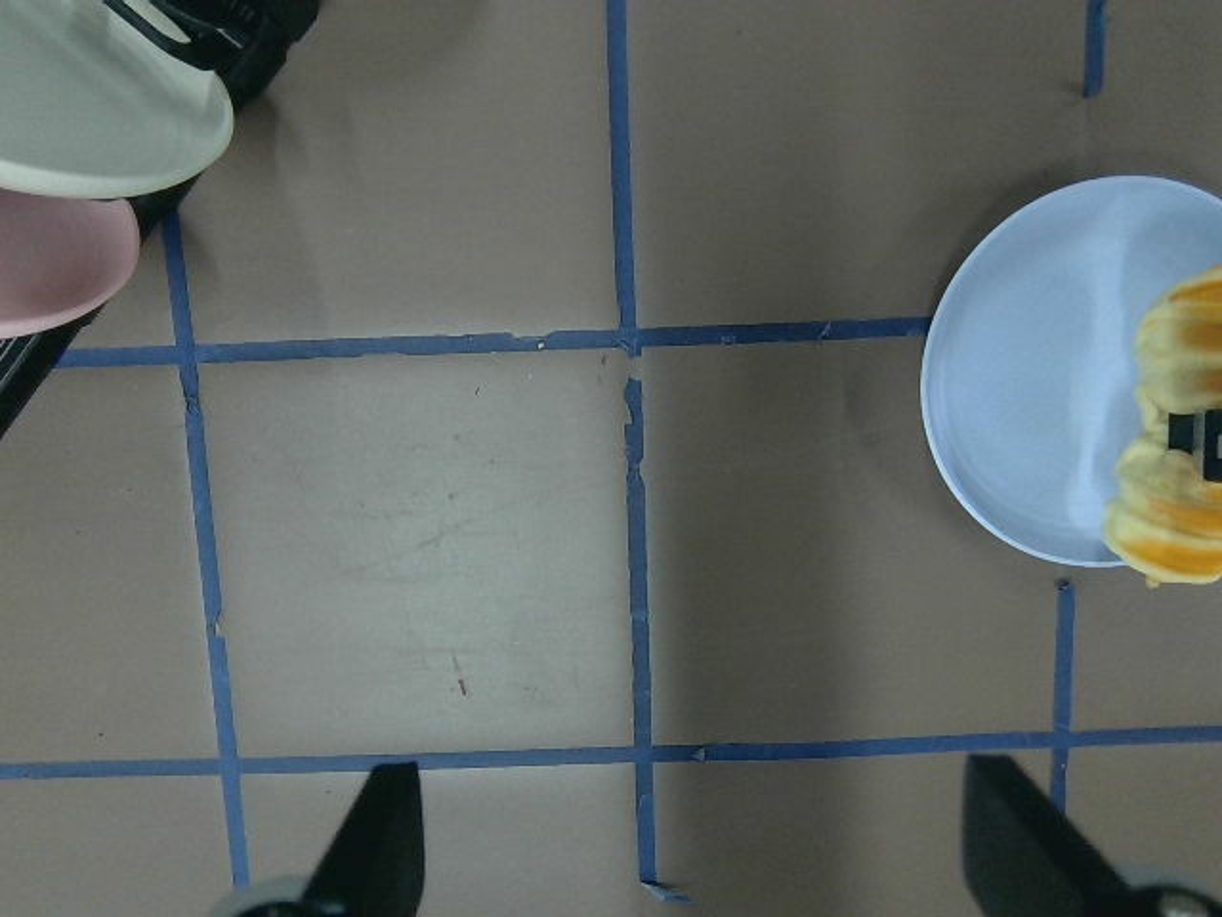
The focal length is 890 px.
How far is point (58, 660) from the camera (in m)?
0.506
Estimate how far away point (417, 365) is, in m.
0.480
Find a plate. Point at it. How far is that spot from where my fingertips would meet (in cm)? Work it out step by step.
Where the fingertips would meet: at (684, 779), depth ~ 16.0 cm
Plate: at (1028, 371), depth ~ 47.6 cm
Forward = object depth - fingertip depth = 47.6 - 16.0 = 31.6 cm
Right of the fingertips ~ 20.9 cm
Down from the fingertips ~ -10.6 cm
Total distance = sqrt(forward**2 + right**2 + down**2) = sqrt(31.6**2 + 20.9**2 + (-10.6)**2) = 39.3 cm
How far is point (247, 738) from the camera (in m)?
0.514
